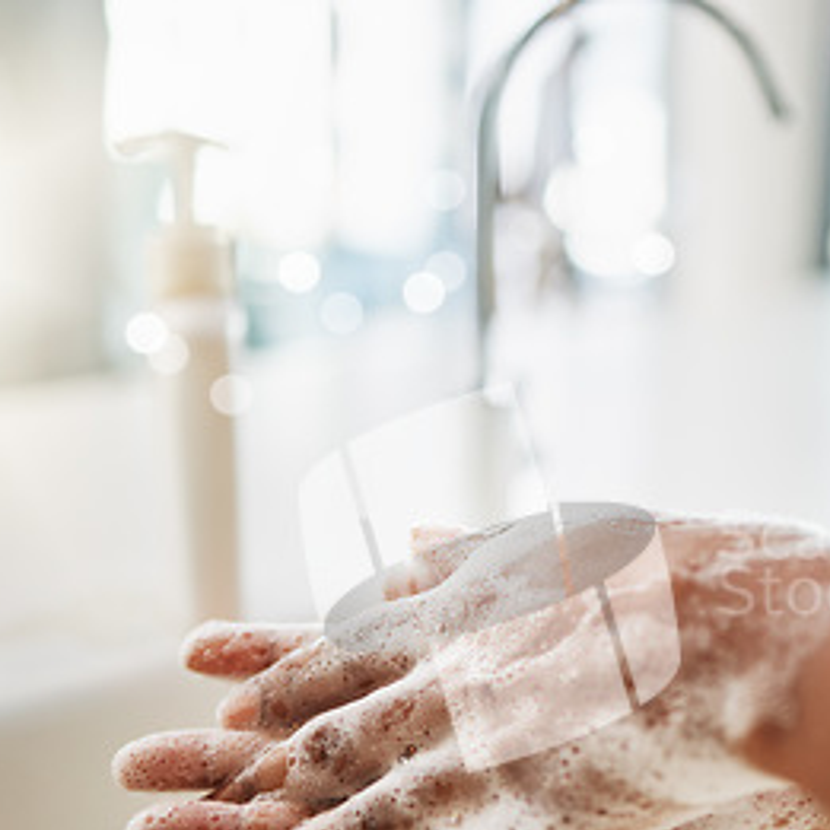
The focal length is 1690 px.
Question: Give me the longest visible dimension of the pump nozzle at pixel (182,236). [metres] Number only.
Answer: 0.064

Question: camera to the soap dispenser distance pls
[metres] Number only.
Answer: 0.666

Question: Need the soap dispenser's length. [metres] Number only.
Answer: 0.191

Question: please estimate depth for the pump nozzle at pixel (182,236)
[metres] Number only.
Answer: 0.641

